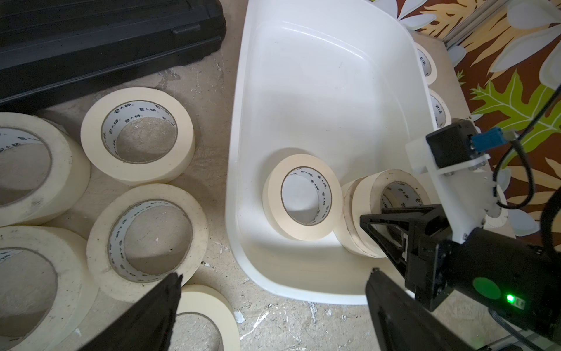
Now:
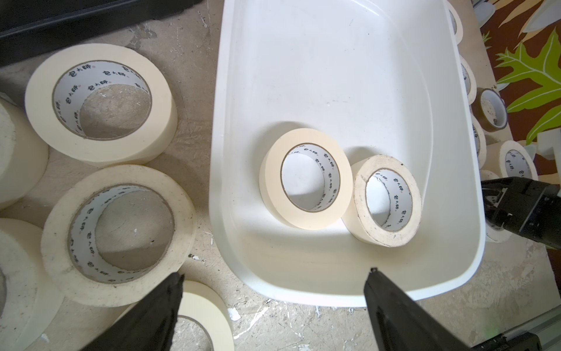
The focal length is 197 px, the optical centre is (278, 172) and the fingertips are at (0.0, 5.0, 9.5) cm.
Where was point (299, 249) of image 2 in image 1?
[297, 259]
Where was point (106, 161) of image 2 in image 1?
[139, 180]
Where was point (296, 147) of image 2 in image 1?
[294, 169]
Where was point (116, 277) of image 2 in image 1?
[143, 278]
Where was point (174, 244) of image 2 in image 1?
[192, 250]
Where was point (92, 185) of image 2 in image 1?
[128, 200]
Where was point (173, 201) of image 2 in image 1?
[192, 214]
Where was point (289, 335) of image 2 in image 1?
[288, 339]
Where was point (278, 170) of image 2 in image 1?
[279, 189]
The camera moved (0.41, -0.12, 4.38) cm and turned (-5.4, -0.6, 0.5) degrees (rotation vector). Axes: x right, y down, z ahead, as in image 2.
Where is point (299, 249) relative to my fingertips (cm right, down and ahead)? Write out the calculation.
In image 1: (297, 259)
Lens distortion: small, but non-square pixels can throw off triangulation
Depth ≈ 25.0 cm
Right of the camera ≈ 2.7 cm
Down from the camera ≈ 9.2 cm
From the fingertips = (right, down, depth) - fingertips = (2.7, 9.2, 25.0) - (0.0, 5.0, 9.5) = (2.7, 4.2, 15.5) cm
Between the fingers? no
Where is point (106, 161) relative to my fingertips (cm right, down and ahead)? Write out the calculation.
In image 1: (139, 180)
Lens distortion: small
With the camera's turn undone = (139, 180) rotated by (5.4, 0.6, -0.5) degrees = (142, 163)
Disparity in x = 142 - 106 = 36 px
Pixels from centre = 142 - 278 = -136 px
Depth = (focal length · move right - pixels from centre · move ahead) / disparity = (197 · 0.41 - (-136) · 4.38) / 36 = (80.77 - (-595.68)) / 36 = 676.45 / 36 = 18.8 cm
Right of the camera = (x - centre x) · depth / focal length = (106 - 278) · 18.8 / 197 = -16.4 cm
Down from the camera = (y - centre y) · depth / focal length = (161 - 172) · 18.8 / 197 = -1.0 cm
From the fingertips = (right, down, depth) - fingertips = (-16.4, -1.0, 18.8) - (0.0, 5.0, 9.5) = (-16.4, -6.0, 9.3) cm
Between the fingers? no
